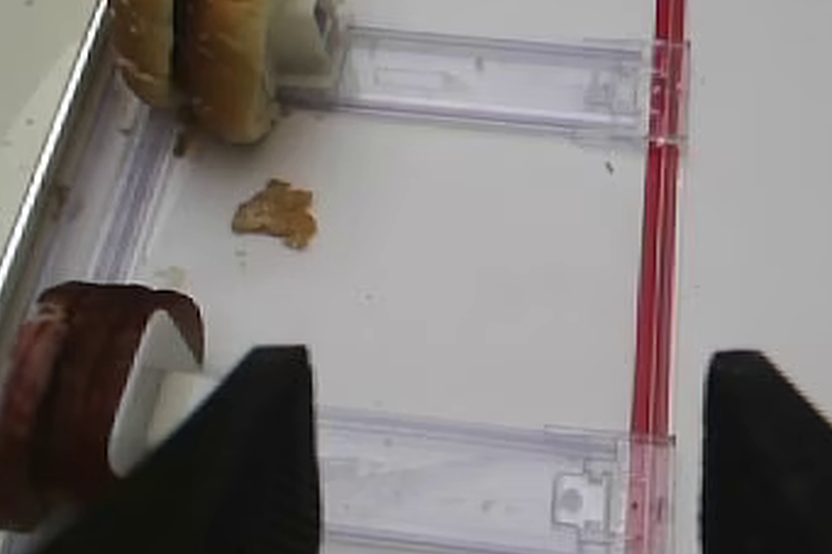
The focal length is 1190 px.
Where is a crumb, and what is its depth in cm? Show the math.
Position in the image: (279, 211)
Opposite edges: (242, 202), (315, 221)
Span in pixels = √((315 − 242)² + (221 − 202)²) = 75 px
True span ≈ 2.4 cm
Depth = focal length × true span / span in pixels = 1190 × 2.4 / 75 = 38.1 cm
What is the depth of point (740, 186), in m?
0.376
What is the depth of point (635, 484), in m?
0.089
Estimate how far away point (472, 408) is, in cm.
33.6
